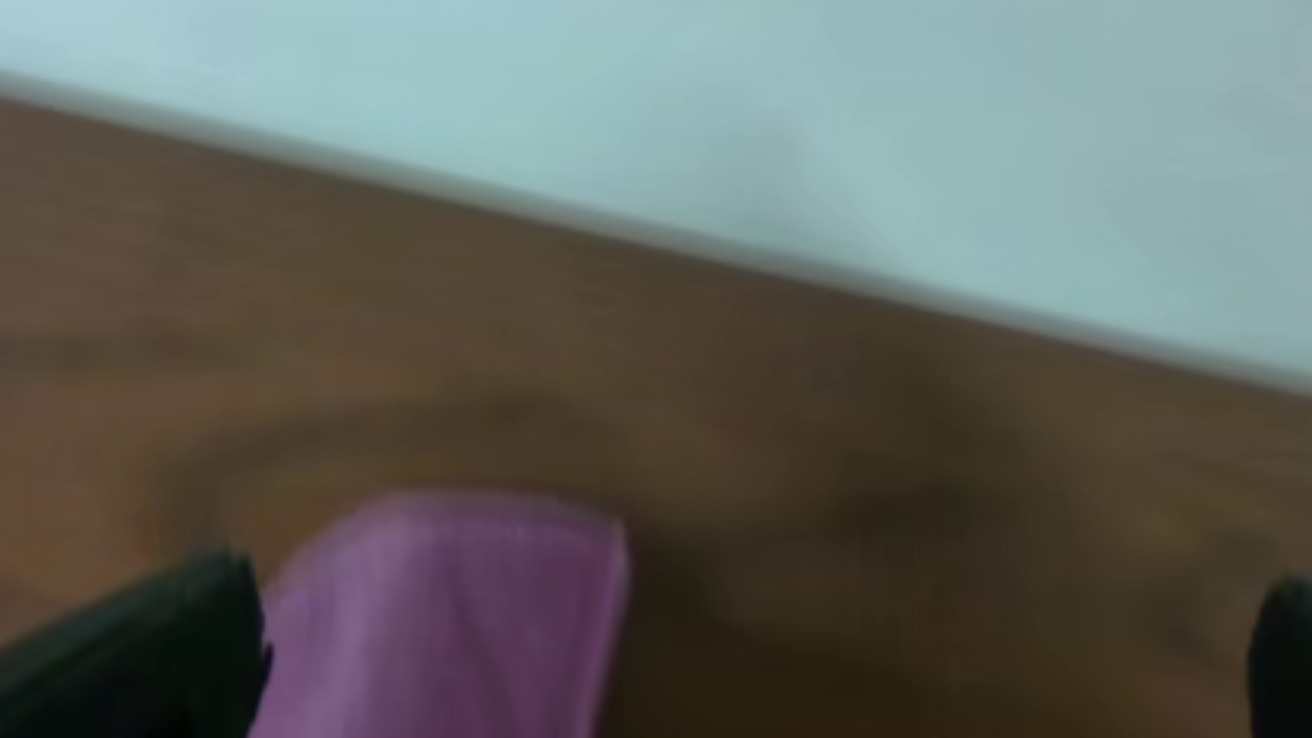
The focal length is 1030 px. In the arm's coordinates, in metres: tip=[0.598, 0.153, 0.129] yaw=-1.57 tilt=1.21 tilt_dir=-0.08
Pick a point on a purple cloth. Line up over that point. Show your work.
Purple cloth: at (439, 610)
Spot straight below the gripper: below the image
Error right in the image ≈ -0.042 m
Error up in the image ≈ 0.061 m
Image right, in the arm's axes = (cos(yaw), sin(yaw)) = (cos(-1.57), sin(-1.57)) = (0.001, -1.000)
Image up, in the arm's axes = (-sin(yaw), cos(yaw)) = (1.000, 0.001)
Move = error right × image right + error up × image up = -0.042 × (0.001, -1.000) + 0.061 × (1.000, 0.001) = (0.061, 0.042) m
New position = tip + move = (0.598, 0.153) + (0.061, 0.042) = (0.659, 0.195) m
Length of the move = √(0.061² + 0.042²) = 0.074 m
Lined up before the move (within 0.02 m)? 0.074 ≥ 0.02, so no
